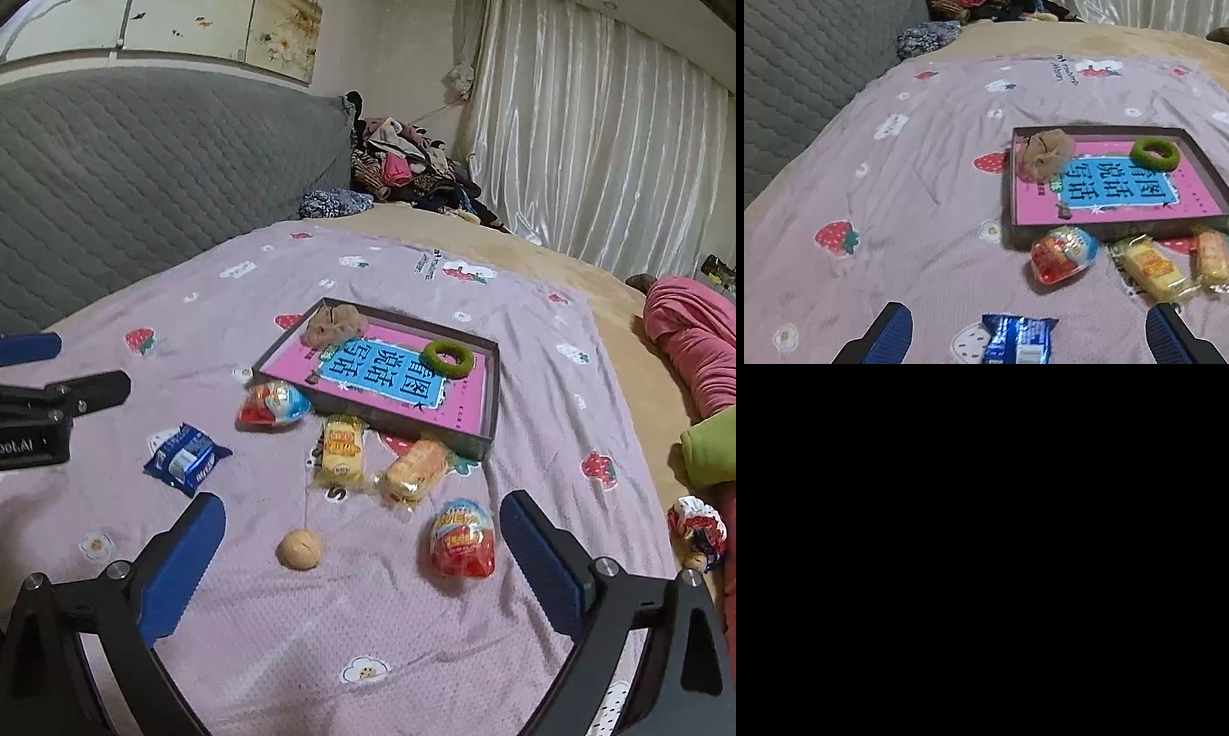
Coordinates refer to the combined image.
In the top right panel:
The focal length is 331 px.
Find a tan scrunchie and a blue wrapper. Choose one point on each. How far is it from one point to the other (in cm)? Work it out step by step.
Tan scrunchie: pixel (1045, 154), depth ≈ 47.2 cm
Blue wrapper: pixel (1018, 353), depth ≈ 26.1 cm
Offset in the image plane ≈ 20.6 cm
Depth offset = 47.2 - 26.1 = 21.1 cm
Straight-line distance = sqrt(offset in the image plane^2 + depth offset^2) = sqrt(20.6^2 + 21.1^2) = 29.5 cm
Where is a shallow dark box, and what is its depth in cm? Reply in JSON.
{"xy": [1213, 182], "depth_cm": 45.3}
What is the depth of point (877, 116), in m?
0.634
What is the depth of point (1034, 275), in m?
0.354
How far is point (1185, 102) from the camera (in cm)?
67.4
